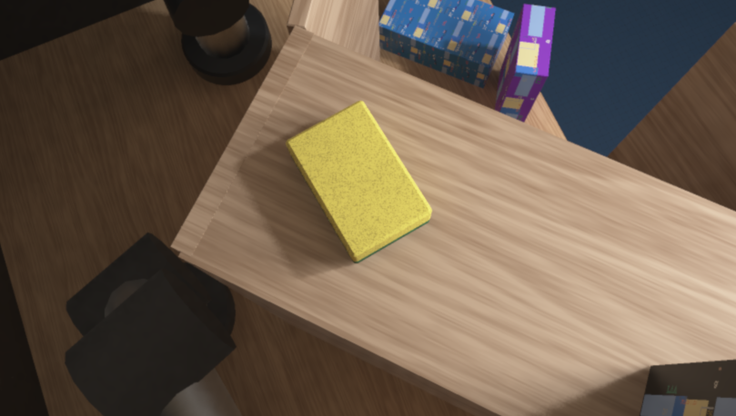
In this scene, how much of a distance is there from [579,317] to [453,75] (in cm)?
61.3

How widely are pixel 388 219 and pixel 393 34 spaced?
22.90 inches

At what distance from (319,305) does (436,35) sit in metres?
0.595

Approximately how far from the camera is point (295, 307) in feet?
1.348

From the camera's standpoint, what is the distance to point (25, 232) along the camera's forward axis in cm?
92.4

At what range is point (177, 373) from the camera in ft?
1.888

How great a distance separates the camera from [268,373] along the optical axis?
2.833 ft

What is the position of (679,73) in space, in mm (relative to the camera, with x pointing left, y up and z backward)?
(-862, 374, -1841)

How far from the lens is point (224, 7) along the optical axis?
0.810m

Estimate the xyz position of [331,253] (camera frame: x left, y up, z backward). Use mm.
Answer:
(23, -29, -419)

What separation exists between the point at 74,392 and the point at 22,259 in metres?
0.202

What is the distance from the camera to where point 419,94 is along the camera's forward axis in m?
0.445

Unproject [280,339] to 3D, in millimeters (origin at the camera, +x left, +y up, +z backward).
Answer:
(116, -174, -875)

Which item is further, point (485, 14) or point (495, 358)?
point (485, 14)

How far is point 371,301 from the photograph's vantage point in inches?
16.16

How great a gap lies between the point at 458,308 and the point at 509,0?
168.6 centimetres

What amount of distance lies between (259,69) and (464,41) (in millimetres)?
298

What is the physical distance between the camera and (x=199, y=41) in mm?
914

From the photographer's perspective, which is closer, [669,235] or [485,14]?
[669,235]

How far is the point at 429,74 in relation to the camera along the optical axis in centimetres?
96.7
